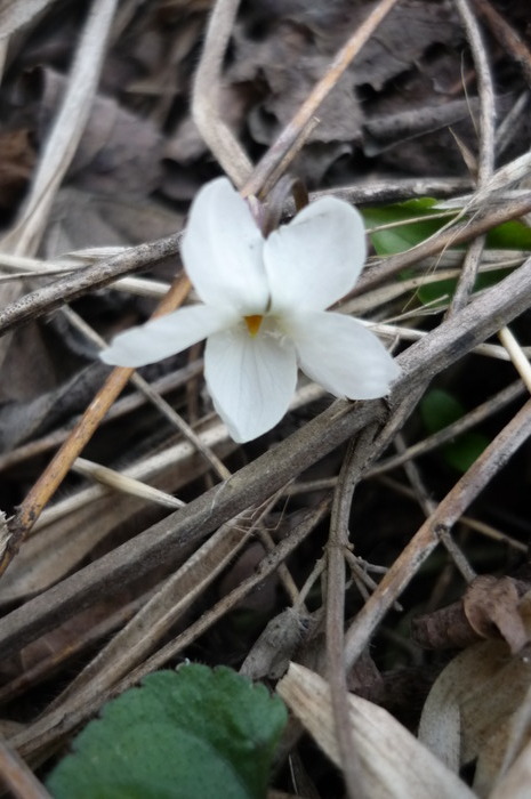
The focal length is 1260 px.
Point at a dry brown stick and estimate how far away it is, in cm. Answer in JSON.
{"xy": [168, 651], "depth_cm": 8.9}
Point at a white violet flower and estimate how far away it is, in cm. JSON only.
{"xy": [266, 311], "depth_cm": 8.5}
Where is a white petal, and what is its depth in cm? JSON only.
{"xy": [225, 250], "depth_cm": 8.2}
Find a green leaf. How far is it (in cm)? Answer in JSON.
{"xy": [405, 228], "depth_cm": 10.7}
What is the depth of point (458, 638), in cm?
8.7
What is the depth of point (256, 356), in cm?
8.8
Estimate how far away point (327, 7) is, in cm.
13.3
